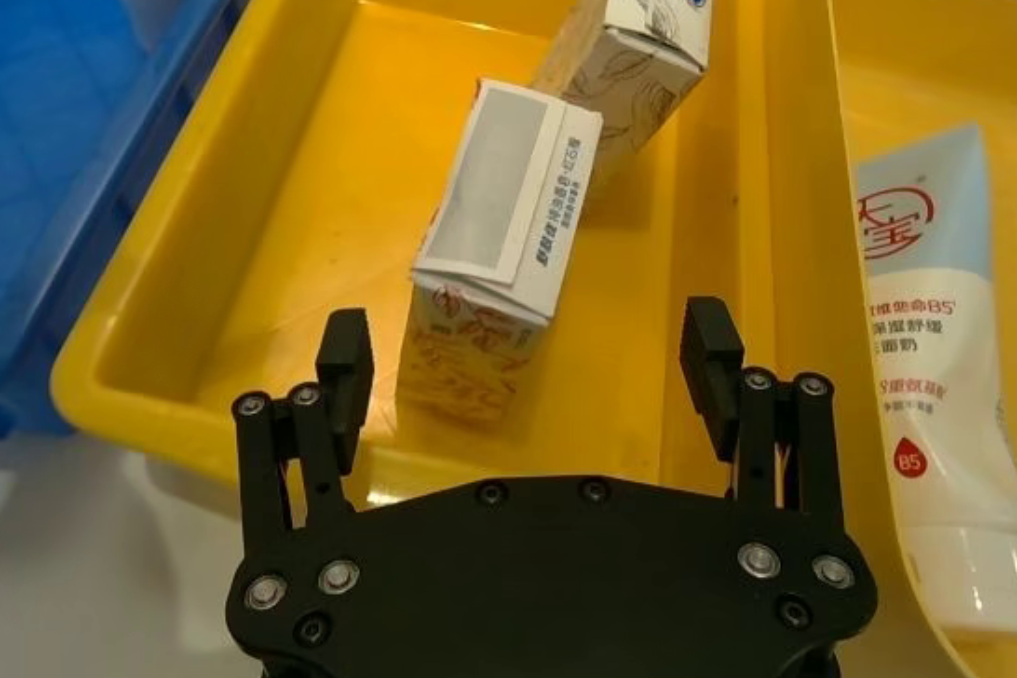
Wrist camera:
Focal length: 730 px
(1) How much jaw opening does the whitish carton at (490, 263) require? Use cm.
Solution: My estimate is 3.2 centimeters.
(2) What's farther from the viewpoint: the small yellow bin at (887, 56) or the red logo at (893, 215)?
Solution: The small yellow bin is the farther one.
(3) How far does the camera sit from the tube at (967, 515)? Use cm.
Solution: 21.0 centimeters or so.
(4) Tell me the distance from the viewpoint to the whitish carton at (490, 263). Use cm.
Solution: 16.0 centimeters.
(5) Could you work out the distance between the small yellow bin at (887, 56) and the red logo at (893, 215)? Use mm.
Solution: approx 127 millimeters
